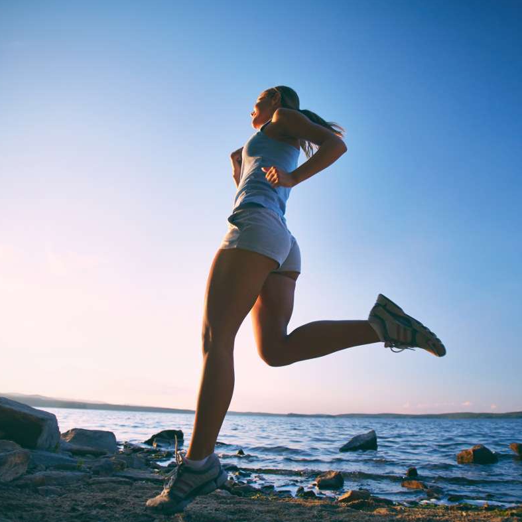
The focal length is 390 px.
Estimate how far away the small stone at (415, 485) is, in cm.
601.6
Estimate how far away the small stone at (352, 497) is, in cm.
427.0
